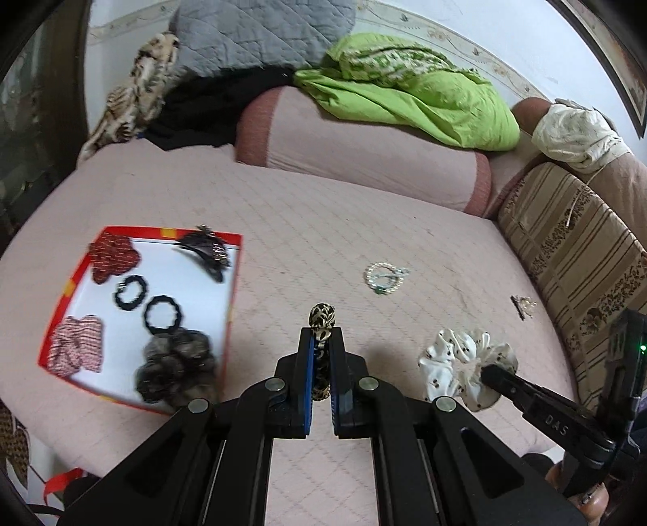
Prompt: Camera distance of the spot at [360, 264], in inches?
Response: 16.6in

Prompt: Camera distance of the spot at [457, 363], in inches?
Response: 7.8in

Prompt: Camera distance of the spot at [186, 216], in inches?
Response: 16.0in

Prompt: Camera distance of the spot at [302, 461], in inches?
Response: 7.9in

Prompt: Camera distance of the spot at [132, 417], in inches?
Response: 6.9in

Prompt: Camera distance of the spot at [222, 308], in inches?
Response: 11.8in

